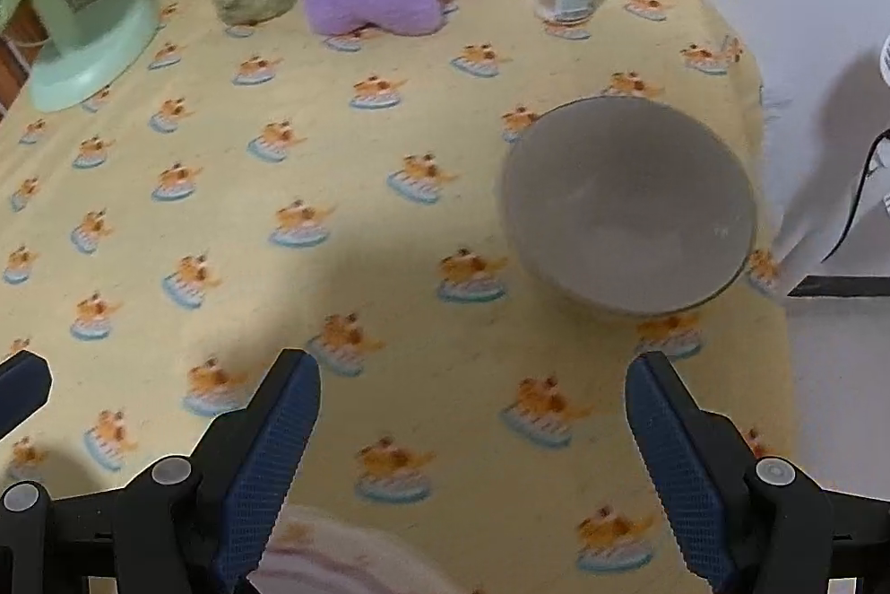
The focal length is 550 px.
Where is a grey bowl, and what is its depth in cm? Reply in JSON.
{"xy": [633, 214], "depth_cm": 27.1}
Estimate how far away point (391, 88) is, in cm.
39.2
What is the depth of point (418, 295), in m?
0.30
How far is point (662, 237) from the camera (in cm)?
25.9
